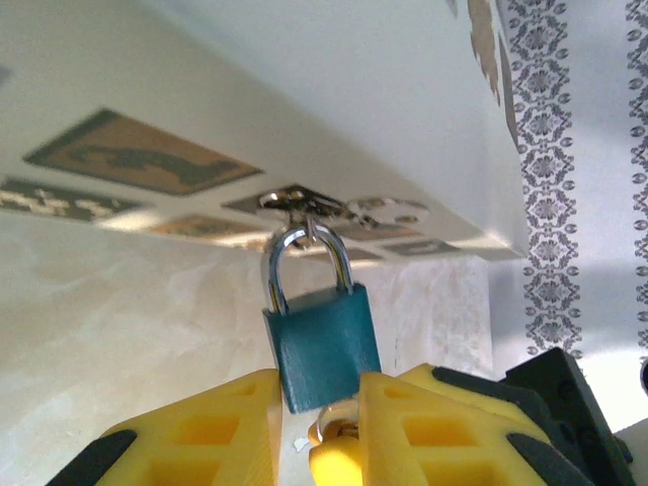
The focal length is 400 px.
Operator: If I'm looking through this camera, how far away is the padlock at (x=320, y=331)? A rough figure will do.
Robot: 9 cm
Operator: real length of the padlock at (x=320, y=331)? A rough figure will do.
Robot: 4 cm
